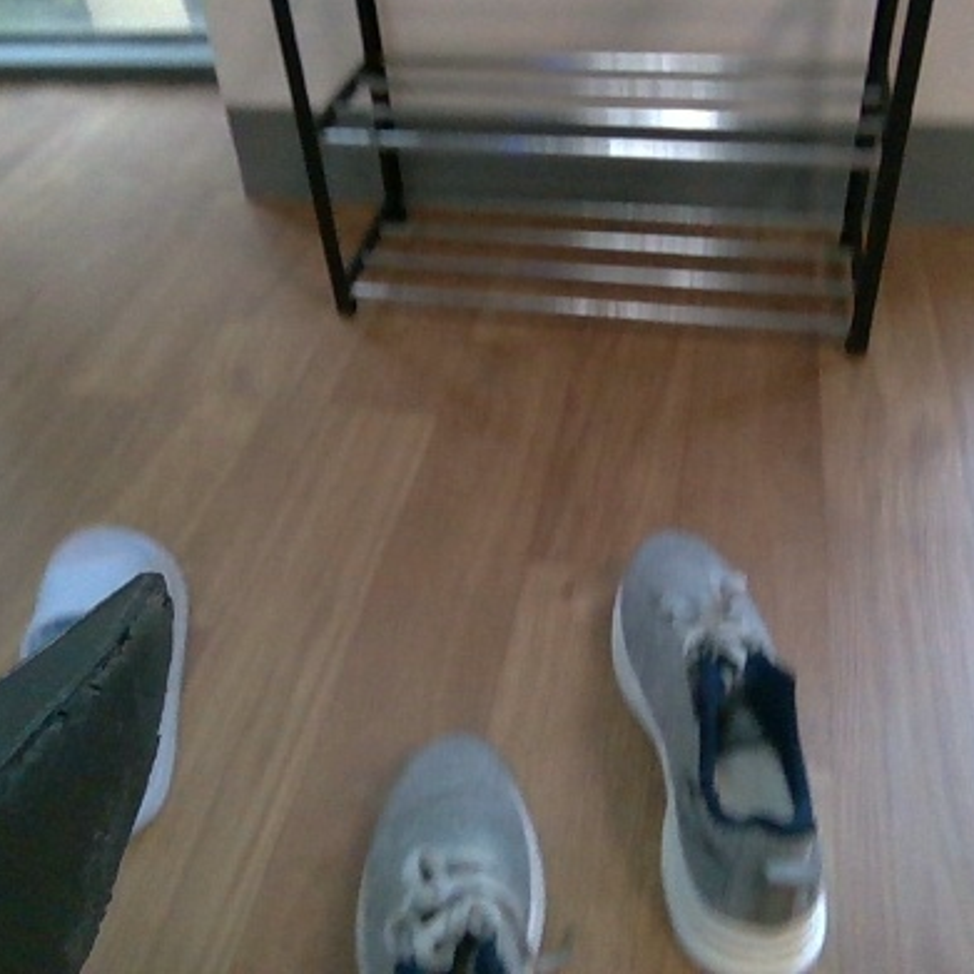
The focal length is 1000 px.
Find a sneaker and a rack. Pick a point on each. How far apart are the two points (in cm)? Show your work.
Sneaker: pixel (706, 686), depth ≈ 54.1 cm
Rack: pixel (698, 262), depth ≈ 107.1 cm
Offset across the image ≈ 31.4 cm
Depth offset = 107.1 - 54.1 = 53.0 cm
Distance = sqrt(offset across the image^2 + depth offset^2) = sqrt(31.4^2 + 53.0^2) = 61.6 cm
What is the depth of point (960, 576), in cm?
70.7
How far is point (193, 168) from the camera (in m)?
1.31
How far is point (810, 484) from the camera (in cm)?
78.3
